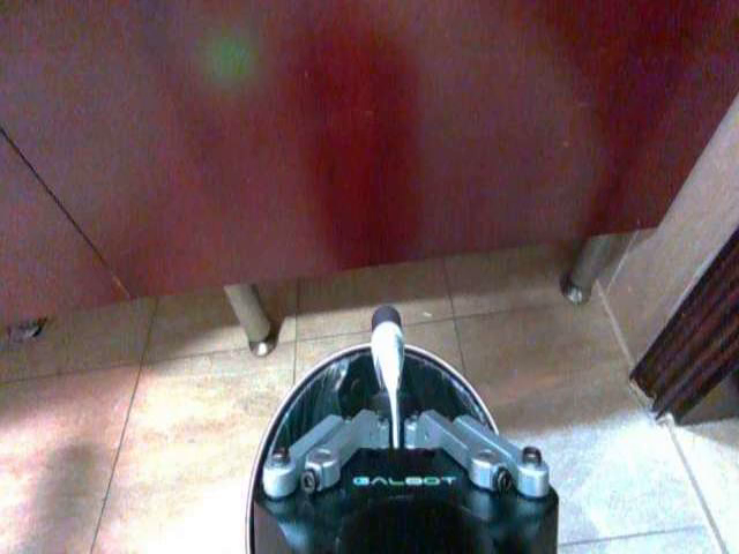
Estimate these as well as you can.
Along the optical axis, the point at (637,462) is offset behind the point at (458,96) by 22.6cm.
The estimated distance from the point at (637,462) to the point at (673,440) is 7.0cm.
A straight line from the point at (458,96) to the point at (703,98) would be 28.3cm long.
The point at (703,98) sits 41.6cm from the camera.
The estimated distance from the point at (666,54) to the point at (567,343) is 43.1cm.
